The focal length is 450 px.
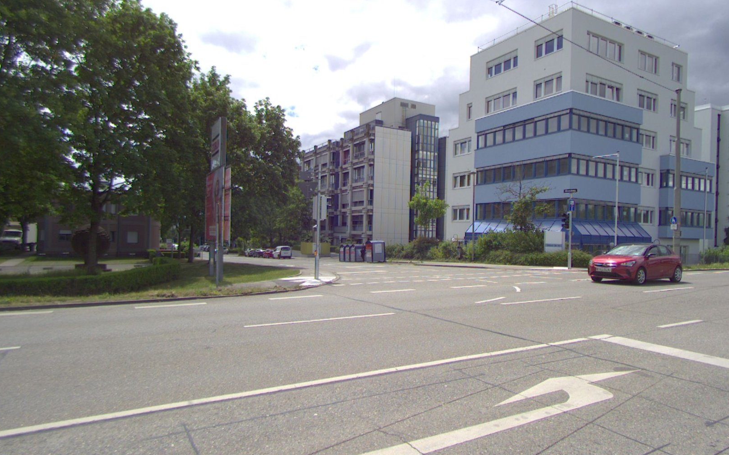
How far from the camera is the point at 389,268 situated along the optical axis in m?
22.7

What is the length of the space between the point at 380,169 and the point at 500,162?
23.4 meters

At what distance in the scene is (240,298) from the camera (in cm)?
1047

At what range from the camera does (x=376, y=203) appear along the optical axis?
64541 mm

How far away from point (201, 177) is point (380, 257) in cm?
2003

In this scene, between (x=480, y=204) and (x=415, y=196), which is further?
(x=480, y=204)

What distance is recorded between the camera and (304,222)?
259 feet

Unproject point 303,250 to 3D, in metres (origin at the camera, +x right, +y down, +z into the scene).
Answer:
(-9.18, 3.31, 66.26)

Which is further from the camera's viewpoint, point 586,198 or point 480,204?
point 480,204

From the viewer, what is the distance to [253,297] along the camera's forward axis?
10.7 m

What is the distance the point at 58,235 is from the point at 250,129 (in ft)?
100

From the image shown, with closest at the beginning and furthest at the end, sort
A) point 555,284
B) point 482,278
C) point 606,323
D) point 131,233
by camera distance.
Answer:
point 606,323
point 555,284
point 482,278
point 131,233

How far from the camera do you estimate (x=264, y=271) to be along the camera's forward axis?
1996 cm

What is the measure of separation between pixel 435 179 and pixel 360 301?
63.5m

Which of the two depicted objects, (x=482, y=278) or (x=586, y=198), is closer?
(x=482, y=278)

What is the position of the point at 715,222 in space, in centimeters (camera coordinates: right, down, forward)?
(4749, -68, 6152)

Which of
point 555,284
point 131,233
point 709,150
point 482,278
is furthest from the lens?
point 709,150

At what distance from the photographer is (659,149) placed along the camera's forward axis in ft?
153

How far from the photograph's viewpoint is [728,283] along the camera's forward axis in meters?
15.4

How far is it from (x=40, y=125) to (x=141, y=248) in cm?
3543

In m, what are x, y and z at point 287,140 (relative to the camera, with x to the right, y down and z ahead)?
(-5.03, -5.48, 28.97)

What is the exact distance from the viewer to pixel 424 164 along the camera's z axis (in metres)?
68.8

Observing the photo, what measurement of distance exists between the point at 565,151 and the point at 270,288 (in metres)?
33.5
